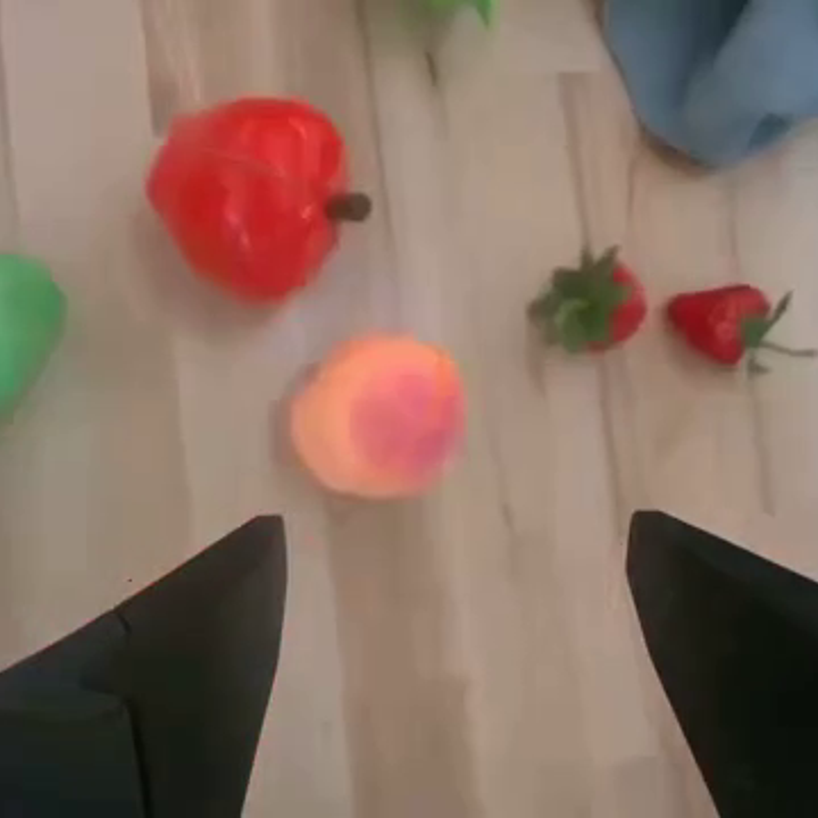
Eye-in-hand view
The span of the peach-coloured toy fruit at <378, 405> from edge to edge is 52 millimetres.
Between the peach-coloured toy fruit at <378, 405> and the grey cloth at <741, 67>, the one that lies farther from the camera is the grey cloth.
